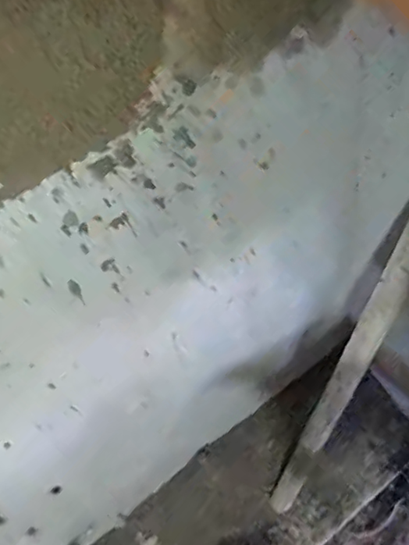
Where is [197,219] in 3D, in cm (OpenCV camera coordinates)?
(-1.2, -11.1, 107.7)

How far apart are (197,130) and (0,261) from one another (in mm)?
369

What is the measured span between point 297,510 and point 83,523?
31.24 inches

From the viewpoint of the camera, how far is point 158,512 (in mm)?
2032

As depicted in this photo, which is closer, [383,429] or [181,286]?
[181,286]

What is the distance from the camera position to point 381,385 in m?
2.188

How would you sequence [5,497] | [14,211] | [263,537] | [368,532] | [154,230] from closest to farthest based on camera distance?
1. [14,211]
2. [154,230]
3. [5,497]
4. [263,537]
5. [368,532]

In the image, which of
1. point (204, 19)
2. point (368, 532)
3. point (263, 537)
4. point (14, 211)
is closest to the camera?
point (204, 19)

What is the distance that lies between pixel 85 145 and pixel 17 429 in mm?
774

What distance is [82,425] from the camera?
1.596 metres

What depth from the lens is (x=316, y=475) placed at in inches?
82.56

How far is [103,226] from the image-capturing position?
3.128 feet

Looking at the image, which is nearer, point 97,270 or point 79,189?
point 79,189

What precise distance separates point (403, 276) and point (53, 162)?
0.736m

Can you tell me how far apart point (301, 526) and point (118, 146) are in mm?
1699

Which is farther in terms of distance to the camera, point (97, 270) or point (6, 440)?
point (6, 440)

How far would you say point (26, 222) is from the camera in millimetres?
850

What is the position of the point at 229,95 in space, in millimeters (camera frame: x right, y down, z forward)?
(42, -301, 879)

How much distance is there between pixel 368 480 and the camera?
2171mm

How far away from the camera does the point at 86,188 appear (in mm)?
869

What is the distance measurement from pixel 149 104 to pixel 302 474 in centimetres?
162.8

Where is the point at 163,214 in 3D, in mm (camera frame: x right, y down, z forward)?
(-73, -113, 1008)

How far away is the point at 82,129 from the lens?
2.537ft
